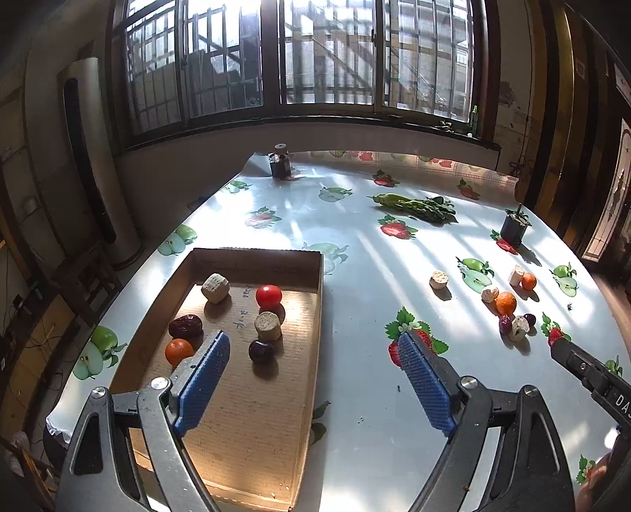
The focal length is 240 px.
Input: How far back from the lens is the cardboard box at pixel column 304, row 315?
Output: I'd say 11.4 in.
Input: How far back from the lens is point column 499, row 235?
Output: I'd say 17.2 in.
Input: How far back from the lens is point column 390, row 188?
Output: I'd say 23.9 in.
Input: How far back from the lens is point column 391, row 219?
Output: I'd say 18.6 in.
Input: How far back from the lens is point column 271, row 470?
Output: I'd say 6.0 in.
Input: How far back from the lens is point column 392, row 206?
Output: I'd say 20.3 in.
